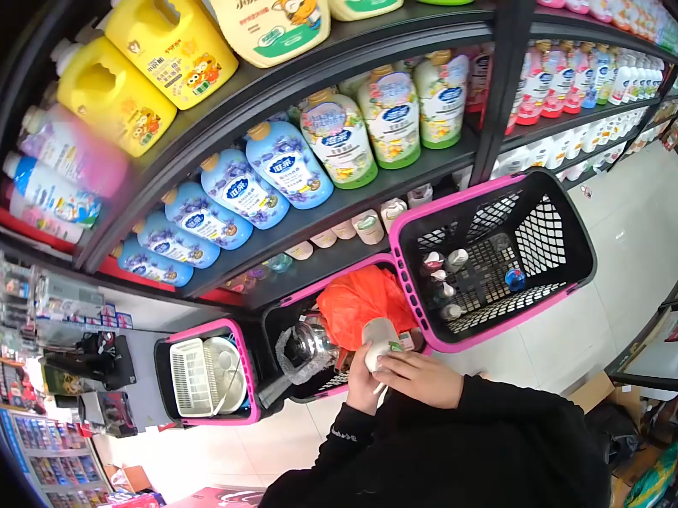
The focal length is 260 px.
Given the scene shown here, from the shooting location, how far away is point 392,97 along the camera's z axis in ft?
1.130

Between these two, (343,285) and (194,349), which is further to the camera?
(194,349)

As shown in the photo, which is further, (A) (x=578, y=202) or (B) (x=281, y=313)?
(A) (x=578, y=202)

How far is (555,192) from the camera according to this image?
1.816 ft

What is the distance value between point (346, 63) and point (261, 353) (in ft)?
2.896

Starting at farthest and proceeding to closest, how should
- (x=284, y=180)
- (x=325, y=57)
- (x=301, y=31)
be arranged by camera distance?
(x=284, y=180) → (x=325, y=57) → (x=301, y=31)

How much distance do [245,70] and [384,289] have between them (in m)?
0.660

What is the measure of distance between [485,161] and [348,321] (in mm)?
584

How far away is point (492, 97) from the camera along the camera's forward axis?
0.336 meters

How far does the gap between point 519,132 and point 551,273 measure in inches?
20.79

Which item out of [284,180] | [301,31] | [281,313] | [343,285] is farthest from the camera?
[281,313]

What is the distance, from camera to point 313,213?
1.888ft

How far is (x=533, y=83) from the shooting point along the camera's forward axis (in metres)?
0.345

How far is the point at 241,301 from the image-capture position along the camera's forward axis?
84.6cm

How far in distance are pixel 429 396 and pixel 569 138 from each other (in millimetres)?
943

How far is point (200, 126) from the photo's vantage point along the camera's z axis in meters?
0.258

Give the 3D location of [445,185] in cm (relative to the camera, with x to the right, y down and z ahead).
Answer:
(36.0, -23.6, 81.7)

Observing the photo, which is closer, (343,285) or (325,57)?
(325,57)

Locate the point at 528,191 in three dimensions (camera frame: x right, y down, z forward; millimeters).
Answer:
(591, -202, 643)

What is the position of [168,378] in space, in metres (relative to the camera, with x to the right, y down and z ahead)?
(-0.760, 0.534, 0.863)

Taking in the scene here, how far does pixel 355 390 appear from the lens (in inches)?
15.72

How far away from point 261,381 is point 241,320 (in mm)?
248

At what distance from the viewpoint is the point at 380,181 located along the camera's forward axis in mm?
550
